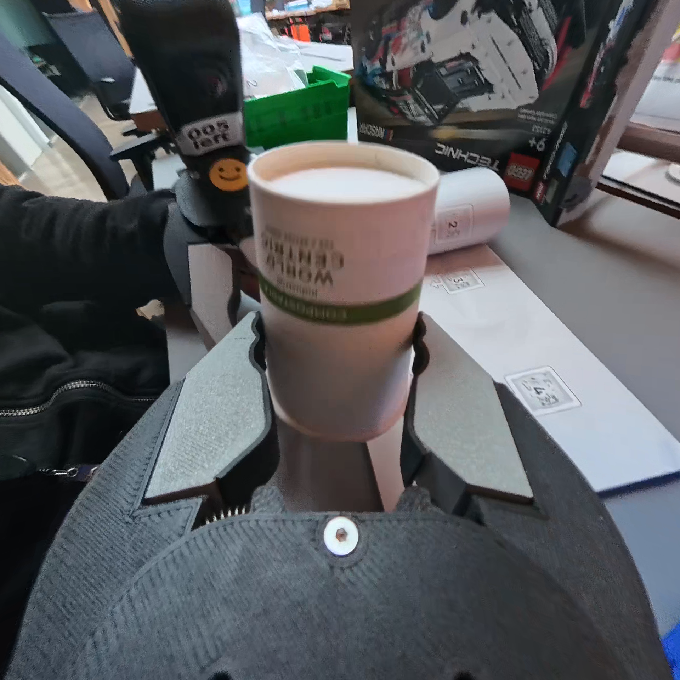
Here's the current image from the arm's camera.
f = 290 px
Measured from the camera, pixel [62, 57] is 4927 millimetres away.
From the lens, pixel [495, 196] is about 283 millimetres away.
Pixel [547, 533] sits 54 millimetres from the camera.
Between pixel [27, 292] and pixel [348, 180], the nearer to the camera turns out to be pixel [348, 180].
The distance between the lens and pixel [447, 549] is 48 millimetres.
From the viewpoint of this photo, pixel [135, 350] is 321 millimetres away.
